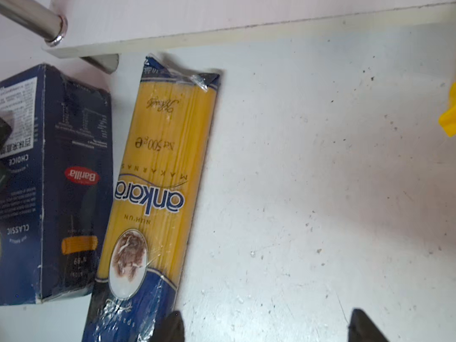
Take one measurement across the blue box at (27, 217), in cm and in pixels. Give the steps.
True size ≈ 19.7 cm
Edges: (19, 304), (43, 64)
Apparent size = √((43 - 19)² + (304 - 64)²) = 241 px
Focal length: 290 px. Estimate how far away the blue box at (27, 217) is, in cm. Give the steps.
Distance from the camera = focal length × true size / apparent size = 290 × 19.7 / 241 = 23.7 cm
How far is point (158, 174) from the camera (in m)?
0.259
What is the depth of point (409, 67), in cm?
22.1
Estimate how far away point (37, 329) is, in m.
0.308
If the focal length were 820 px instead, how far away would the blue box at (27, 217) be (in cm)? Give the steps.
Distance from the camera = focal length × true size / apparent size = 820 × 19.7 / 241 = 67.0 cm
